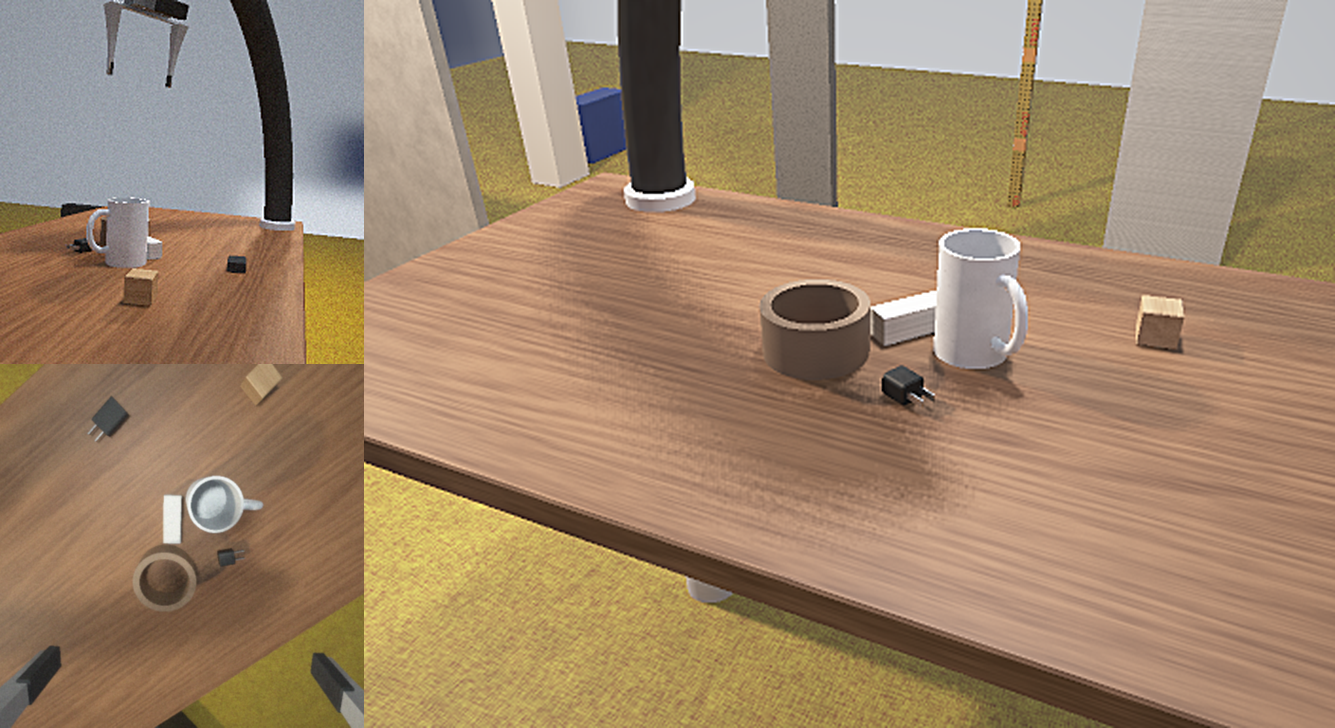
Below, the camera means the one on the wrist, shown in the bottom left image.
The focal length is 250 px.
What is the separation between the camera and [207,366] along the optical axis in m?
0.341

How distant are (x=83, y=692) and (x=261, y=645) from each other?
13.83 inches

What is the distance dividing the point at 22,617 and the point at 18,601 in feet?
0.101

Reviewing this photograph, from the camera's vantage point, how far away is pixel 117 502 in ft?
1.271

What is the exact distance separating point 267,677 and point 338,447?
1.329m

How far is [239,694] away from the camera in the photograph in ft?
4.482

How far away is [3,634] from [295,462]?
573mm

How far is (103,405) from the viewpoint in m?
0.338

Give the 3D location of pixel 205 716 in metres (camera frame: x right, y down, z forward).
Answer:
(0.136, 0.981, 1.404)

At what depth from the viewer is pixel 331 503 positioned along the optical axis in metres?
0.390

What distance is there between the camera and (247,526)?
15.70 inches

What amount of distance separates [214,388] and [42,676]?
0.386m

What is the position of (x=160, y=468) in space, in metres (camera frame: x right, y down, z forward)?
(-0.032, -0.118, 0.375)

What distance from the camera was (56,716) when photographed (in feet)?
1.619

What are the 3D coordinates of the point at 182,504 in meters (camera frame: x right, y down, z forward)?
(0.001, -0.066, 0.389)

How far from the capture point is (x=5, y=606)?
1.415 ft

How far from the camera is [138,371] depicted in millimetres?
342

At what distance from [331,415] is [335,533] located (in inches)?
7.17
